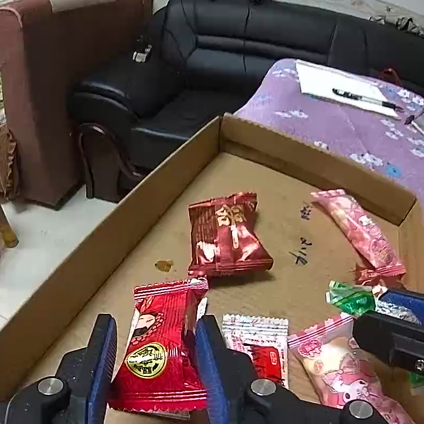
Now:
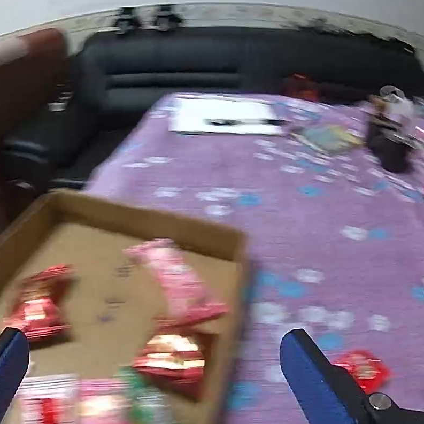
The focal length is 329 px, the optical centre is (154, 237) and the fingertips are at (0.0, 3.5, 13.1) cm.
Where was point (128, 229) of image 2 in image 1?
[296, 172]
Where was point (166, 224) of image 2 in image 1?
[347, 173]
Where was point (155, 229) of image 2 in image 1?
[335, 176]
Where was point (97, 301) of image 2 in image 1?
[288, 241]
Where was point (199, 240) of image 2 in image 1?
[374, 197]
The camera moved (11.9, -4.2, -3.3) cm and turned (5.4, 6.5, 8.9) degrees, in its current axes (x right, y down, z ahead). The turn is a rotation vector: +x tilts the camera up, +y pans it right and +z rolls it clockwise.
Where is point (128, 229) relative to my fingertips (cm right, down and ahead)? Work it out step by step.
Same point in image 1: (296, 172)
Lens distortion: too large to triangulate
Depth by eye: about 32.7 cm
Right of the camera = (x - centre x) * depth / focal length = (128 - 154) * 32.7 / 329 = -2.6 cm
Down from the camera = (y - centre y) * depth / focal length = (229 - 237) * 32.7 / 329 = -0.8 cm
From the fingertips = (right, down, depth) - fingertips = (-2.6, -0.8, 32.7) - (0.0, 3.5, 13.1) = (-2.6, -4.3, 19.6) cm
Between the fingers? no
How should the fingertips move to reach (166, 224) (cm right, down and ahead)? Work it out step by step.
Same point in image 1: (347, 173)
Lens distortion: too large to triangulate
Depth by eye: about 30.6 cm
Right of the camera = (x - centre x) * depth / focal length = (166 - 154) * 30.6 / 329 = 1.1 cm
Down from the camera = (y - centre y) * depth / focal length = (224 - 237) * 30.6 / 329 = -1.2 cm
From the fingertips = (right, down, depth) - fingertips = (1.1, -1.2, 30.6) - (0.0, 3.5, 13.1) = (1.1, -4.7, 17.5) cm
Between the fingers? no
